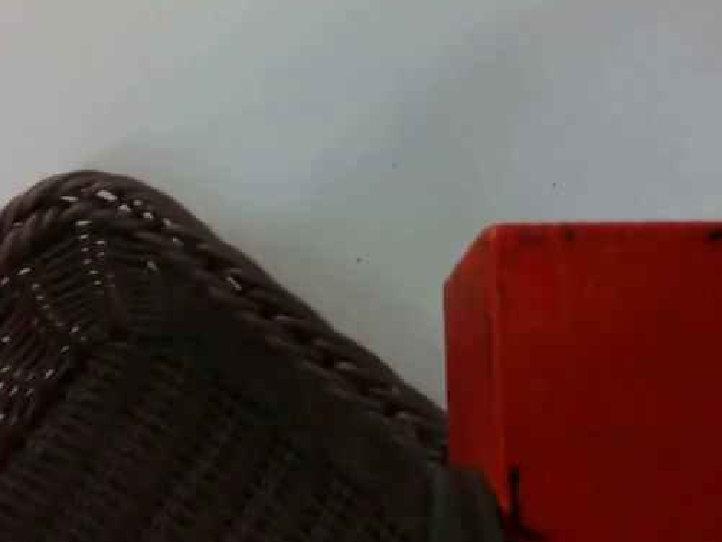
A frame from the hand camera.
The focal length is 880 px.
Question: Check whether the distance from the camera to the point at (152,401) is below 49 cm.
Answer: yes

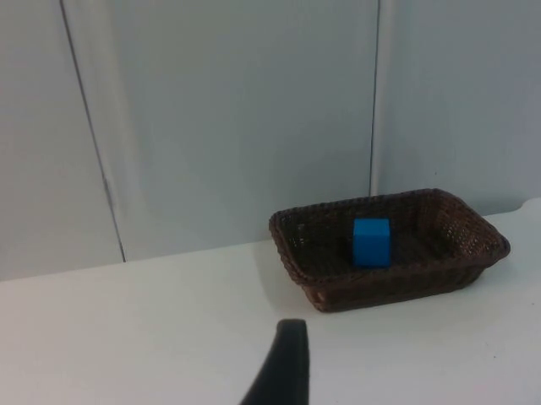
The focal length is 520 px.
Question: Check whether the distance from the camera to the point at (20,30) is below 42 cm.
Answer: no

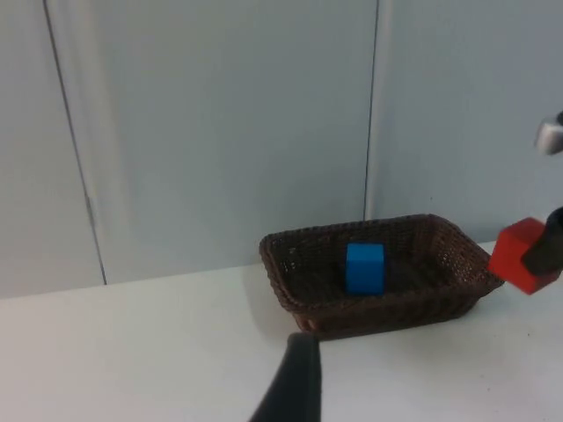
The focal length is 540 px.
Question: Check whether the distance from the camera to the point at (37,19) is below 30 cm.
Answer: no

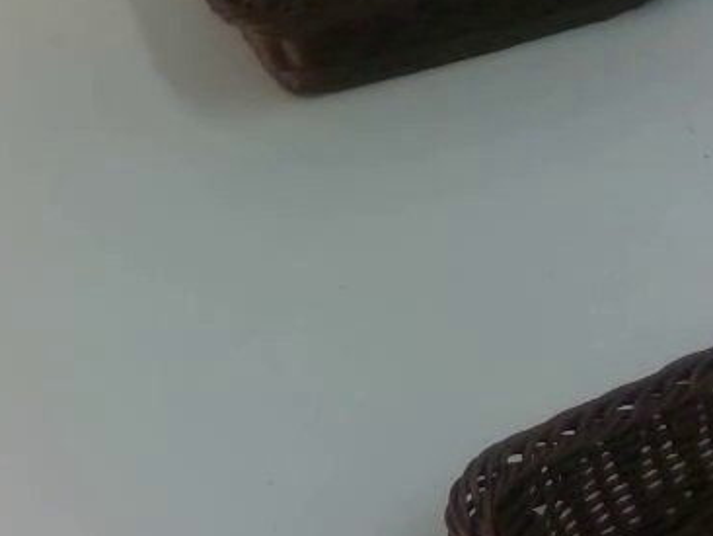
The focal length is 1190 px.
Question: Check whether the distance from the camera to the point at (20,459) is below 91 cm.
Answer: yes

